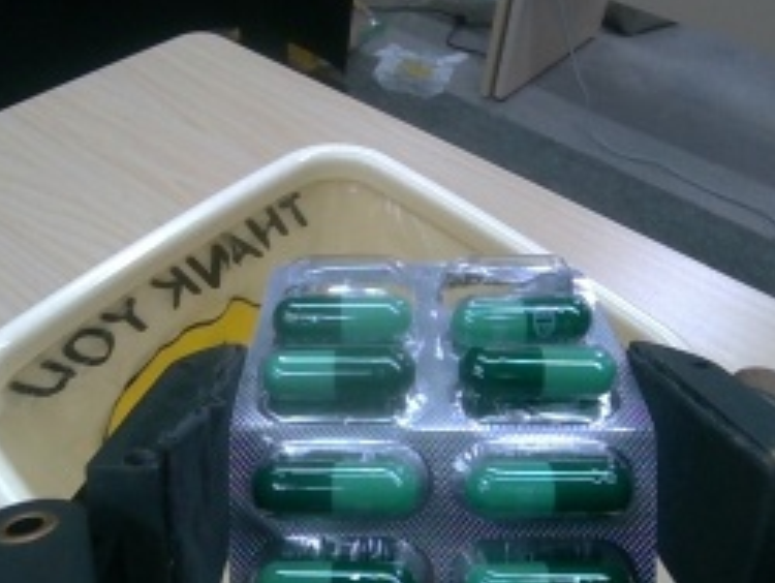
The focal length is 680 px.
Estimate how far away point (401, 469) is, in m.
0.077
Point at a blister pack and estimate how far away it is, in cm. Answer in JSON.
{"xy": [441, 435], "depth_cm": 8.0}
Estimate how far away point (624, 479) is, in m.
0.077
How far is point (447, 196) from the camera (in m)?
0.219
